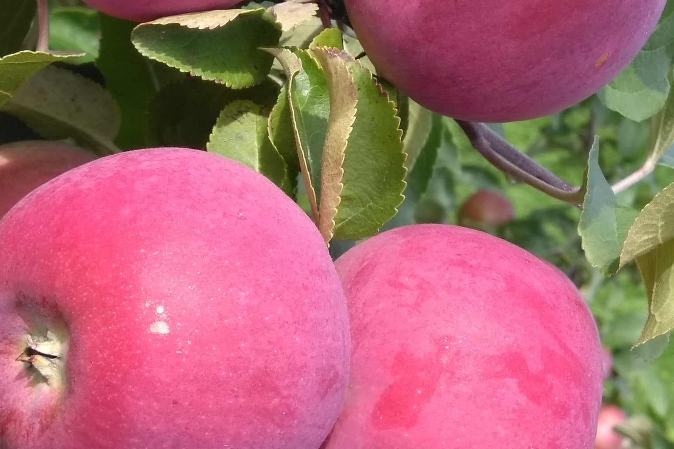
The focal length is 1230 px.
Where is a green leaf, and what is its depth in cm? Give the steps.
Pixel: (358, 151)
Edge pixels: (347, 54), (362, 237)
Size in the image = √((362 - 347)² + (237 - 54)²) = 184 px
Actual size ≈ 4.1 cm
Distance from the camera = focal length · actual size / size in the image = 1230 · 4.1 / 184 = 27.4 cm
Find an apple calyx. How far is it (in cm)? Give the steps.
Pixel: (45, 359)
Edge pixels: (38, 338), (52, 386)
Size in the image = √((52 - 38)² + (386 - 338)²) = 50 px
Actual size ≈ 1.0 cm
Distance from the camera = focal length · actual size / size in the image = 1230 · 1.0 / 50 = 24.6 cm
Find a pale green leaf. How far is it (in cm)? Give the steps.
Pixel: (213, 44)
Edge pixels: (132, 38), (277, 43)
Size in the image = √((277 - 132)² + (43 - 38)²) = 145 px
Actual size ≈ 3.2 cm
Distance from the camera = focal length · actual size / size in the image = 1230 · 3.2 / 145 = 27.1 cm
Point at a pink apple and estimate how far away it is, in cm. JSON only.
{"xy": [158, 344], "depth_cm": 23.7}
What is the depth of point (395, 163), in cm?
28.1
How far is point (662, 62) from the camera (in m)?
0.321
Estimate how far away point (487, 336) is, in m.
0.266
